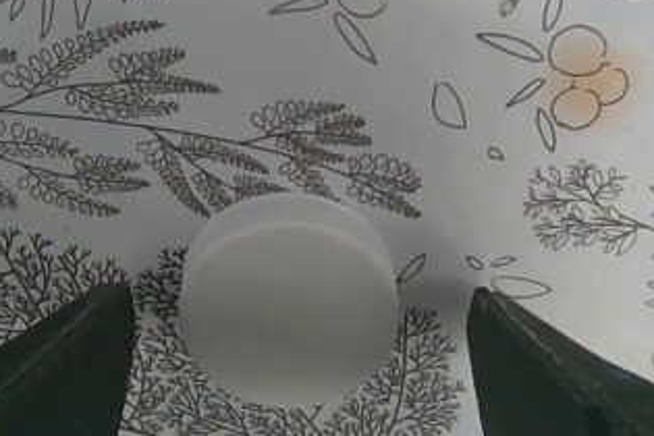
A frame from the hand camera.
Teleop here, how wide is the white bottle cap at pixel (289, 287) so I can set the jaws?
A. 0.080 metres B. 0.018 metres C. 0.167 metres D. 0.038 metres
D
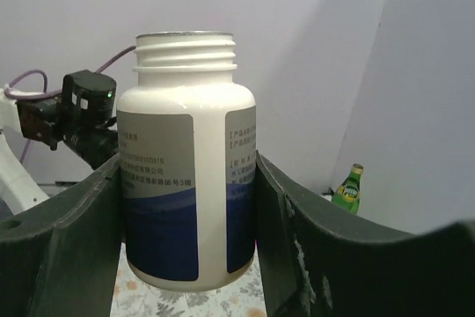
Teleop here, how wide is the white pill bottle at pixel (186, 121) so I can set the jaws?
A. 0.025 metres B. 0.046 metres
B
